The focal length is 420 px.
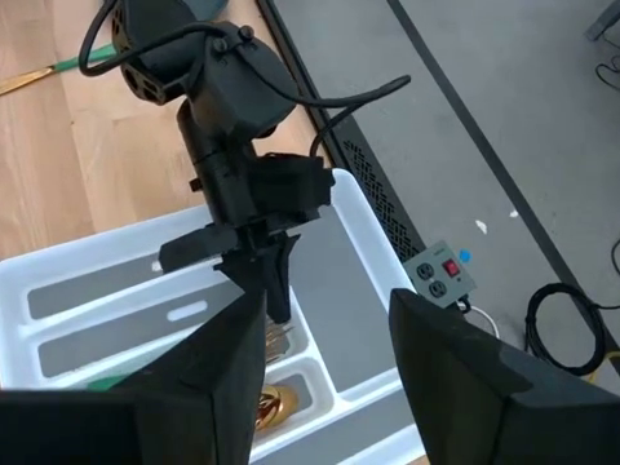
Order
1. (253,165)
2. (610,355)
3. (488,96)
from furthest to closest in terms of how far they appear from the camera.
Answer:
1. (488,96)
2. (610,355)
3. (253,165)

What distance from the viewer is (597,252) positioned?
172.4 centimetres

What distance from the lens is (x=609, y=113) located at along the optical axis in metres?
2.125

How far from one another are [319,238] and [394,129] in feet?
4.543

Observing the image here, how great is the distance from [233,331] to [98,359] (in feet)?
1.255

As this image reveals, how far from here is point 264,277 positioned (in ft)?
1.205

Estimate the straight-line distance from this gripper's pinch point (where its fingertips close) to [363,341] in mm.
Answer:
371

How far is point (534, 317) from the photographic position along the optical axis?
1.443 metres

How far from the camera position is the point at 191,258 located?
0.303 meters

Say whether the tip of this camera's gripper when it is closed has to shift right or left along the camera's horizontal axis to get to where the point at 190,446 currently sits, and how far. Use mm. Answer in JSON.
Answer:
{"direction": "left", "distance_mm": 20}

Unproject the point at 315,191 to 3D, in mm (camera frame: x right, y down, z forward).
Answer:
(4, -33, 347)

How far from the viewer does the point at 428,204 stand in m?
1.643

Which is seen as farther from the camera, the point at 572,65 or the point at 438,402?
the point at 572,65

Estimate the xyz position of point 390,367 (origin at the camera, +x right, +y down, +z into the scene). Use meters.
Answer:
(0.087, 0.146, 0.457)

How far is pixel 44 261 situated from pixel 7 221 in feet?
0.308

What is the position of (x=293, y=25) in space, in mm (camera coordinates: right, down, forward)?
(-75, -950, 1924)

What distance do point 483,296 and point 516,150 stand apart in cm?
73.6

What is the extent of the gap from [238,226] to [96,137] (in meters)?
0.280

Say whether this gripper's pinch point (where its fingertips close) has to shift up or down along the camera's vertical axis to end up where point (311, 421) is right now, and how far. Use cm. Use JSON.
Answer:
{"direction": "down", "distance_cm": 16.0}

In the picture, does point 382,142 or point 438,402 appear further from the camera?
point 382,142

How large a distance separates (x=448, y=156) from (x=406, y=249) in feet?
3.450

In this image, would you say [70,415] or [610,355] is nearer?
[70,415]

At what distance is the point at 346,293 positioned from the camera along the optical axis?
0.482 m

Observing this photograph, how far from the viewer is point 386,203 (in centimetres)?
89.4

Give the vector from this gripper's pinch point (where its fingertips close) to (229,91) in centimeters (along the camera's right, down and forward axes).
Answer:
(-6.5, -12.4, 20.0)

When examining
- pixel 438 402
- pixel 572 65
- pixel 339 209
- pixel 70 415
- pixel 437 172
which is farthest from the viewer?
pixel 572 65

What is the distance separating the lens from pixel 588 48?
233.2cm
